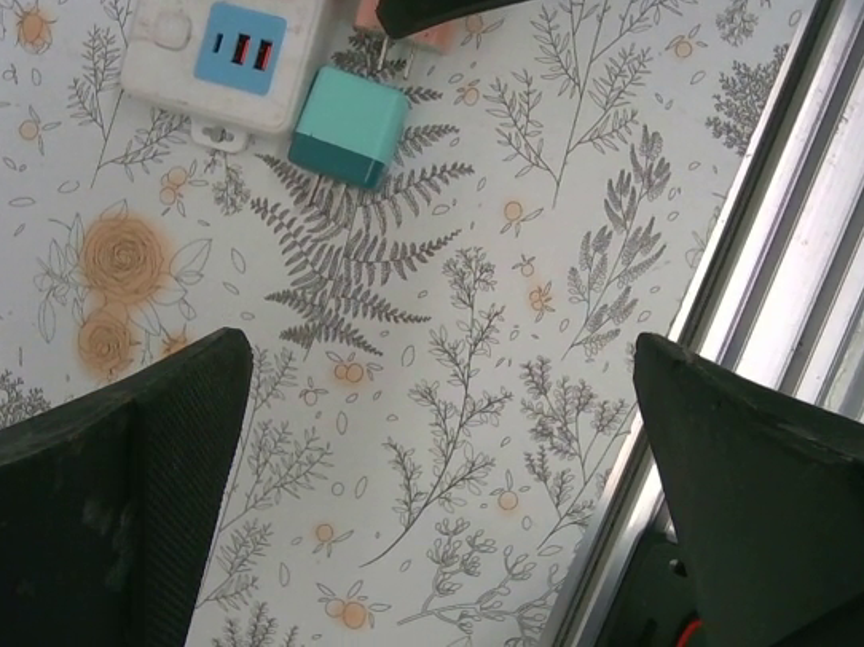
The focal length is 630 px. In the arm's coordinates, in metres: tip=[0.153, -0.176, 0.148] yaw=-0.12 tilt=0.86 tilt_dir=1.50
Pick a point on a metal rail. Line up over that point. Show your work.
Metal rail: pixel (789, 169)
Spot straight below the gripper: (460, 301)
Offset right in the picture ≈ 0.151 m
Offset up in the picture ≈ 0.061 m
Picture right, in the arm's axes = (cos(yaw), sin(yaw)) = (cos(-0.12), sin(-0.12)) = (0.993, -0.120)
Picture up, in the arm's axes = (-sin(yaw), cos(yaw)) = (0.120, 0.993)
Move = offset right × picture right + offset up × picture up = 0.151 × (0.993, -0.120) + 0.061 × (0.120, 0.993) = (0.157, 0.042) m
Target = tip + move = (0.153, -0.176) + (0.157, 0.042) = (0.310, -0.134) m
Distance to move = √(0.157² + 0.042²) = 0.163 m
Lined up before the move (within 0.02 m)? 0.163 ≥ 0.02, so no
